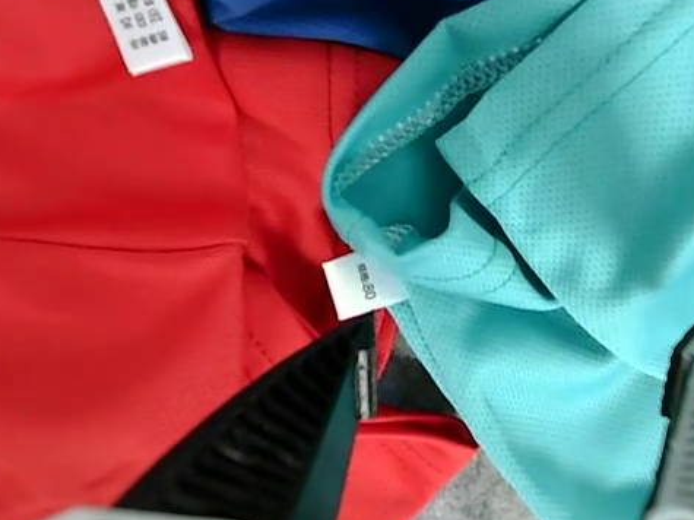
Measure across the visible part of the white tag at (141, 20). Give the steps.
True span ≈ 1.2 cm
Endpoints: (113, 32), (168, 9)
Span in pixels = sqrt((168 - 113)^2 + (32 - 9)^2) = 60 px
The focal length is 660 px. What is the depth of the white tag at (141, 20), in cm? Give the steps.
Distance = focal length * true span / span in pixels = 660 * 1.2 / 60 = 13.2 cm
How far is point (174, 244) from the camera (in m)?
0.14
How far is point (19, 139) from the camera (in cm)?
13.7
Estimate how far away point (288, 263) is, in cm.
15.6
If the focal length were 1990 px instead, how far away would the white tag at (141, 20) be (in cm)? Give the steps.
Distance = focal length * true span / span in pixels = 1990 * 1.2 / 60 = 39.8 cm
